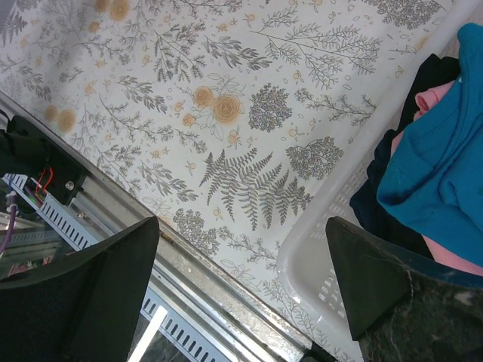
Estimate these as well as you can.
Query: Could you work out how far sideways the hand has to go to line up with the blue garment at (438, 165) (cm)? Leave out the unit. Count right as positive.
Result: 13.6
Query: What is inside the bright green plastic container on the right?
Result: The container is whitish rather than green, and it holds folded or bundled fabric.
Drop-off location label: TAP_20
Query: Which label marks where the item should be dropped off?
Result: TAP_20
Query: How far ahead, along the approach direction, is the blue garment at (438, 165) from the gripper fingers (cm)? Leave out the unit.
Result: 6.0
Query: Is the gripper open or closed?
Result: It is open.
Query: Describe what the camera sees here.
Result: A surface printed with grey leaves, ferns and tan flowers fills the middle of the view. On the right is a pale plastic container holding blue, black and pink fabric. Dark gripper fingers reach in from the bottom, and metal rails and some wiring show at the lower left.
Query: Please estimate the fingertips' distance from the basket at (324, 264). Give it in cm. Leave out the unit.
Result: 19.2
